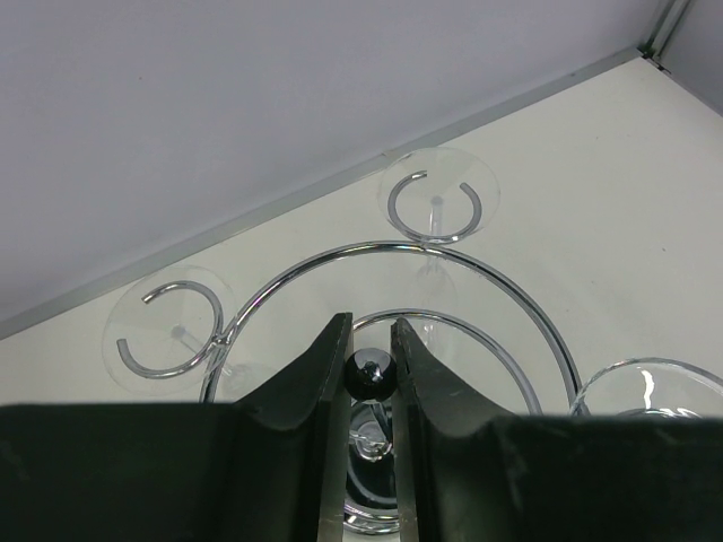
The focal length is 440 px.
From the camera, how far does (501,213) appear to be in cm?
49.4

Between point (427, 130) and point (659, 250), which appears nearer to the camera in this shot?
point (659, 250)

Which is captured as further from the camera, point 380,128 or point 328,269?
point 380,128

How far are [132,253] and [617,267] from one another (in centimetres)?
52.9

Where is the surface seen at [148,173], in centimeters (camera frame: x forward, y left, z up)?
(43.4, 21.7, 9.8)

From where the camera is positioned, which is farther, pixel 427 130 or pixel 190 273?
pixel 427 130

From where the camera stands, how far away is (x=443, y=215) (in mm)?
500

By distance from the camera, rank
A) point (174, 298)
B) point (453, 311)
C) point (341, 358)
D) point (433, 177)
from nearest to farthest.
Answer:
point (341, 358)
point (453, 311)
point (174, 298)
point (433, 177)

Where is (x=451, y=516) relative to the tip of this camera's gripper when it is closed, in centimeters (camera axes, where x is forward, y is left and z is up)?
(-10.0, -0.9, -0.9)

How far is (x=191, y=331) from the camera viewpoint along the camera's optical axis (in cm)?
45.7

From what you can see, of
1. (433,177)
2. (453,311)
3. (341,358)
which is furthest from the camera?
(433,177)

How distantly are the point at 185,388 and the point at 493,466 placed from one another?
1.470 feet

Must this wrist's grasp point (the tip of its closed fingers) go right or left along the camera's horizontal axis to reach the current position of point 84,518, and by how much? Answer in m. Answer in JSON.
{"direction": "left", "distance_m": 0.020}

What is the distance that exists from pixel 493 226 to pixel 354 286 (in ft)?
0.550

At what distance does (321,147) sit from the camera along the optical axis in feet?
1.682

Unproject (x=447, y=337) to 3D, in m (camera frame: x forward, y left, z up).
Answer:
(0.430, -0.078, -0.064)

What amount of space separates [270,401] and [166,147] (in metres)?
0.411

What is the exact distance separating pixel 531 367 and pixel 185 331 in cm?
34.6

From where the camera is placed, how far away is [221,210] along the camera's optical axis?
51.6 centimetres

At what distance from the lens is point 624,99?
56.5cm

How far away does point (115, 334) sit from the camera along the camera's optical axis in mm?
463

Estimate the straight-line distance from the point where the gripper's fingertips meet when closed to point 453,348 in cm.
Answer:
29.2

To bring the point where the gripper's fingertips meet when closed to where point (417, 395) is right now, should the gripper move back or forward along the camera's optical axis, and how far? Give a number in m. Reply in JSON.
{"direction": "back", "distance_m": 0.067}

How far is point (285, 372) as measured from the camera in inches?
3.79

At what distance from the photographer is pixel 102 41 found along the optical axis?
1.085 feet

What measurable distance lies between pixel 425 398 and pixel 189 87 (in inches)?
15.59

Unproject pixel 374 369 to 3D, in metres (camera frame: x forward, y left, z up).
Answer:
(0.111, -0.002, -0.025)
